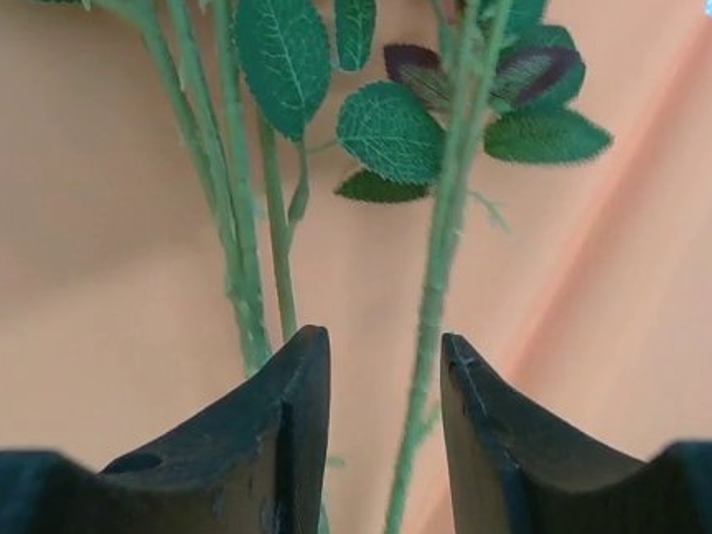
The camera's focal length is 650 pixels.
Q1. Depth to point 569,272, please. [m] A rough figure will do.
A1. approx. 0.25 meters

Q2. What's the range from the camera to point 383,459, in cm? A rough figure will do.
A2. approx. 21 centimeters

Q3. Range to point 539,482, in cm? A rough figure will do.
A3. approx. 6 centimeters

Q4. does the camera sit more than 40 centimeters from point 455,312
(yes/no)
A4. no

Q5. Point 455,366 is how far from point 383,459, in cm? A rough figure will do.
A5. approx. 10 centimeters

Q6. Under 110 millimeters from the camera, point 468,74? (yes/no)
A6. no

